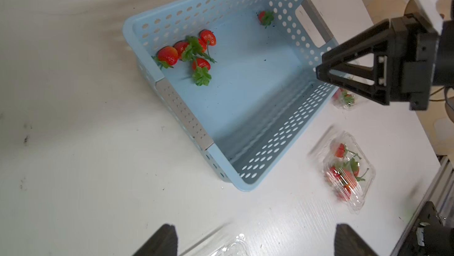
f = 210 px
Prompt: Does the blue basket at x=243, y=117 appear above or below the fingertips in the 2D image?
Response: The blue basket at x=243, y=117 appears above the fingertips in the 2D image.

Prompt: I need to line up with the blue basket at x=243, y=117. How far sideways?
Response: Best guess: 2.0 cm to the left.

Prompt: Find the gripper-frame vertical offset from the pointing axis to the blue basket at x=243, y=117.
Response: Shift 6.4 cm down.

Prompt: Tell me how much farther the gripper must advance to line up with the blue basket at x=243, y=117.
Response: That'd be 23.3 cm.

